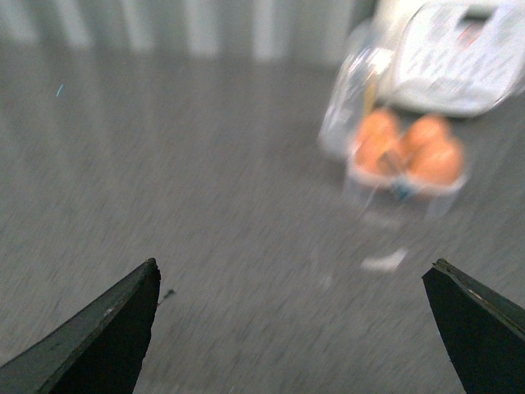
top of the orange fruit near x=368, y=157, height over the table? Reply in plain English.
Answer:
Measured up from the table, the highest point of the orange fruit near x=368, y=157 is at 62 mm.
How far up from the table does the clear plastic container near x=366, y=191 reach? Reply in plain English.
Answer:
The clear plastic container near x=366, y=191 stands 33 mm high.
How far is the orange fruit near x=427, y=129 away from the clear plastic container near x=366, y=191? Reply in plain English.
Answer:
The vector from the orange fruit near x=427, y=129 to the clear plastic container near x=366, y=191 has a length of 90 mm.
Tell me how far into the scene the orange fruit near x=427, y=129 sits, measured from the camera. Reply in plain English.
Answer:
In this image, the depth of the orange fruit near x=427, y=129 is roughly 313 mm.
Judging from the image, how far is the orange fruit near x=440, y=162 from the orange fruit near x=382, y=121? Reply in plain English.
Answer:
The orange fruit near x=440, y=162 and the orange fruit near x=382, y=121 are 67 mm apart.
